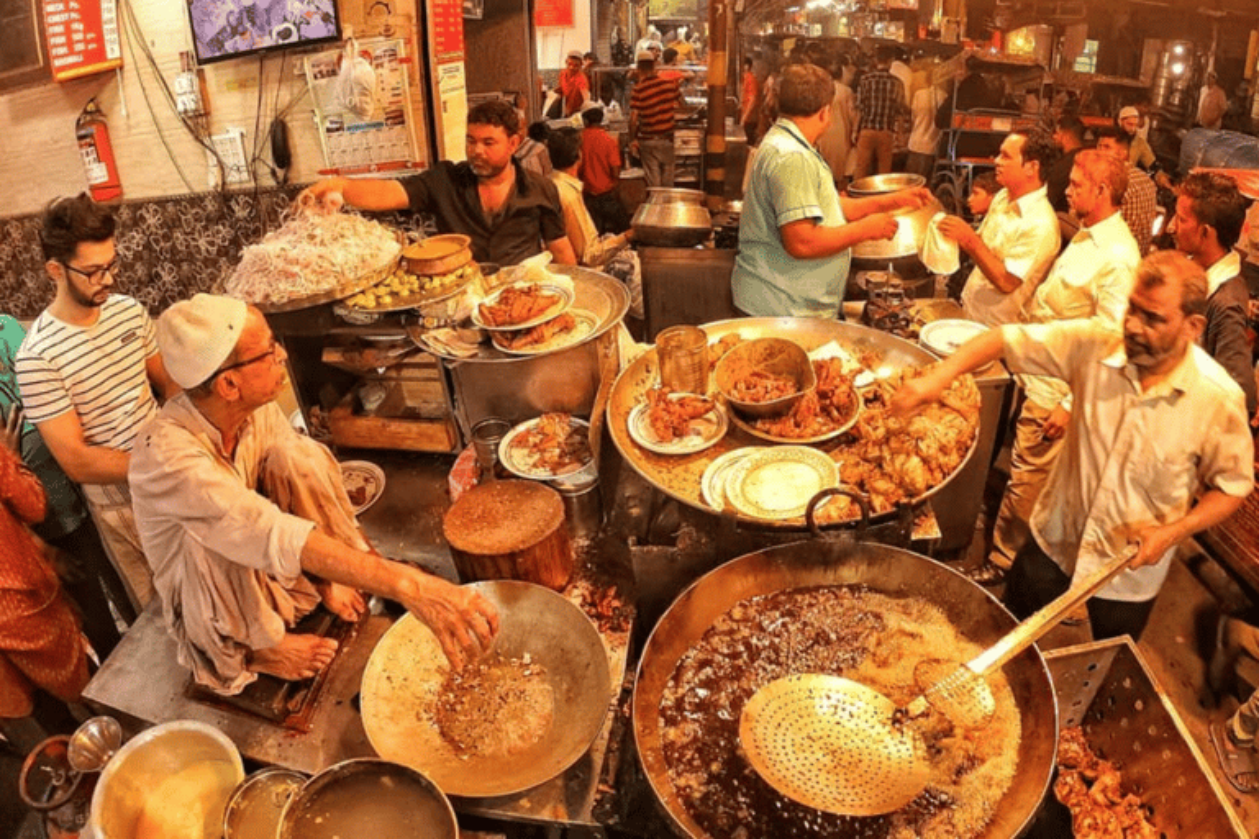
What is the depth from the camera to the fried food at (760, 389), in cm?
313.7
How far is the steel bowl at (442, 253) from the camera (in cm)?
377.9
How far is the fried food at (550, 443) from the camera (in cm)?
343.0
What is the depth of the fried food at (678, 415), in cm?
312.3
